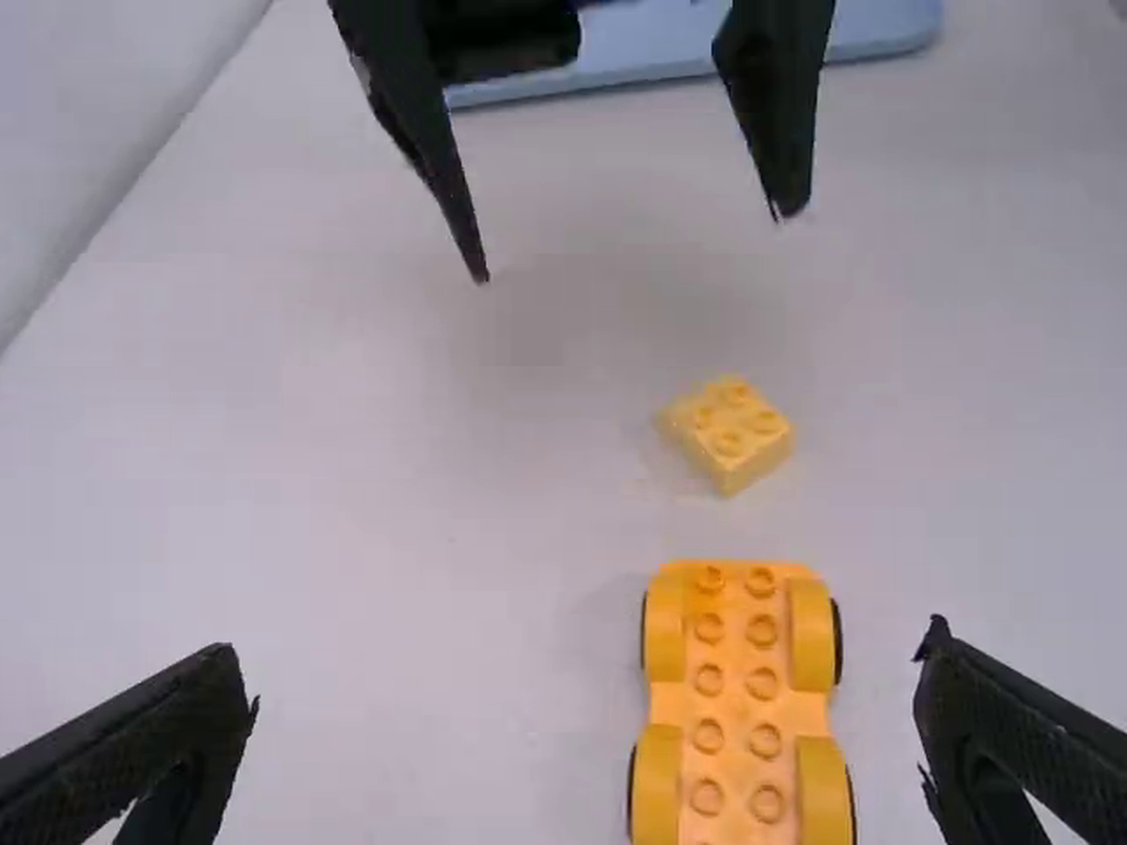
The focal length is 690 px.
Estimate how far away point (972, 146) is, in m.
0.369
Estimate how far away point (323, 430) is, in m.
0.324
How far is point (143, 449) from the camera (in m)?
0.338
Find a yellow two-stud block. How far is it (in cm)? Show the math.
Location: (726, 426)
Endpoints: (696, 392), (768, 473)
Span in pixels = sqrt((768 - 696)**2 + (473 - 392)**2) = 108 px
Actual span ~ 4.2 cm
Depth = focal length * actual span / span in pixels = 690 * 4.2 / 108 = 26.8 cm
